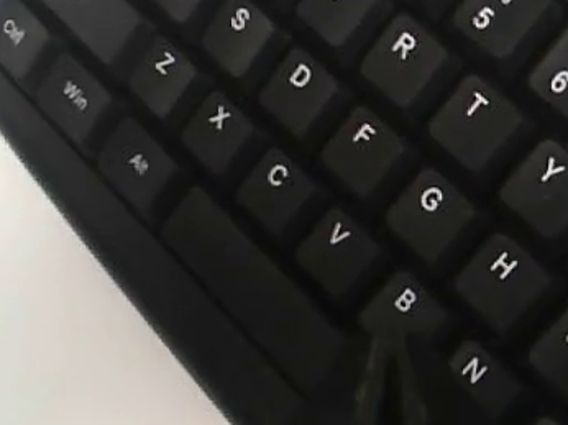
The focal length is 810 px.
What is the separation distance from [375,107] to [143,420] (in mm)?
102

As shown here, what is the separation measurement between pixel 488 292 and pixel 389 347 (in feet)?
0.153

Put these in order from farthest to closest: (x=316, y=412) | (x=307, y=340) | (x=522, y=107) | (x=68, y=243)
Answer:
1. (x=68, y=243)
2. (x=307, y=340)
3. (x=522, y=107)
4. (x=316, y=412)

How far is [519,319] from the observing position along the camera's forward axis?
148mm

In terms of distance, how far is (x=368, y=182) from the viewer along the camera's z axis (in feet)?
0.533

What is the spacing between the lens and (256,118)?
17.8 centimetres

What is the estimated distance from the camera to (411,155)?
158 mm

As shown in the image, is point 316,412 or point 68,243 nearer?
point 316,412

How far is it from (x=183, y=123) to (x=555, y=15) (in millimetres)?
84

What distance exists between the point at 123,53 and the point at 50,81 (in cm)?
2.4

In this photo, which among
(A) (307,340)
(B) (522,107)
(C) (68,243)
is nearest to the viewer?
(B) (522,107)

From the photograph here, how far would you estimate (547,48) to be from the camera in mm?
146

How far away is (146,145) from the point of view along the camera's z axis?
0.625ft

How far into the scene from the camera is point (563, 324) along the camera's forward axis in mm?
143

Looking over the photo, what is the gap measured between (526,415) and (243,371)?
0.065m

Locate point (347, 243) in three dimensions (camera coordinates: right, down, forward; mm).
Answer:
(13, 6, 165)

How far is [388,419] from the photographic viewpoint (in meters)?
0.101

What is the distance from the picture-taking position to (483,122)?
0.151m

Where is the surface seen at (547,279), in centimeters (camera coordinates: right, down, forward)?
(4.8, 1.2, 14.5)

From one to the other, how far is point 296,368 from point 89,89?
0.083 meters

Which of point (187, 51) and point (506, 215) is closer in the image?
point (506, 215)

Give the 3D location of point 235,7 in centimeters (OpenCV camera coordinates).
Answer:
(-1.0, -4.4, 17.8)

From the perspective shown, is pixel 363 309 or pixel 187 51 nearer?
pixel 363 309
